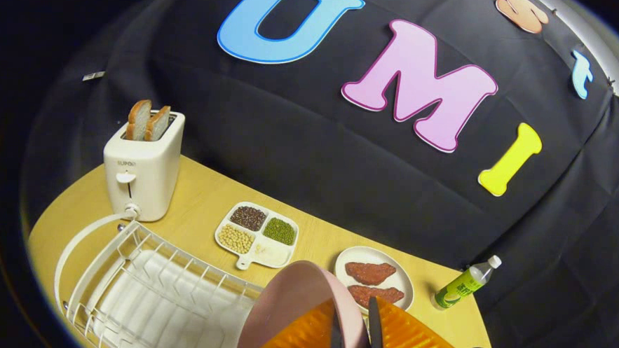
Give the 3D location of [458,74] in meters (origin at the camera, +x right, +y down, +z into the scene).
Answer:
(0.355, -0.318, 0.452)

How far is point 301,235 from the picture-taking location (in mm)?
502

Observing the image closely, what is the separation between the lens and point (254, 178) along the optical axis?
2.078 feet

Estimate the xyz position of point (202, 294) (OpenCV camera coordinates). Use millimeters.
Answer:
(-177, 194, 277)

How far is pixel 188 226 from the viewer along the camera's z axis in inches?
15.71

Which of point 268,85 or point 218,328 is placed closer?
point 218,328

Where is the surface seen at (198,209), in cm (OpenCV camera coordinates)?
(-24.7, 7.5, 45.6)

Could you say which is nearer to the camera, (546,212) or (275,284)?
(275,284)

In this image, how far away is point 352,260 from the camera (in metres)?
0.474

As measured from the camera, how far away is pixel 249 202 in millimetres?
526

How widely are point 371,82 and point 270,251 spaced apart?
480mm

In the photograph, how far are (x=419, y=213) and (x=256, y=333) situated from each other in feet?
2.023

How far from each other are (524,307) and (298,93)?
115.9 cm

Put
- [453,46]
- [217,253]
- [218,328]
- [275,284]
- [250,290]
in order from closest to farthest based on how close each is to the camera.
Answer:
[275,284]
[218,328]
[250,290]
[217,253]
[453,46]

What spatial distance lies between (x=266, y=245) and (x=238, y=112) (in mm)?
375

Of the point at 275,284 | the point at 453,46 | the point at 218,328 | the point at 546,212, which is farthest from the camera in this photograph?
the point at 546,212

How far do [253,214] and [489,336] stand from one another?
3.514ft

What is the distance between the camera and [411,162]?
573 millimetres

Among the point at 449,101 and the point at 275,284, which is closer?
the point at 275,284

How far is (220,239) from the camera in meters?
0.394

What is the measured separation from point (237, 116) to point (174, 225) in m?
0.334

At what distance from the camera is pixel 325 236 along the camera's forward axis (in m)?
0.530

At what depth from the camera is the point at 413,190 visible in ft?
1.993
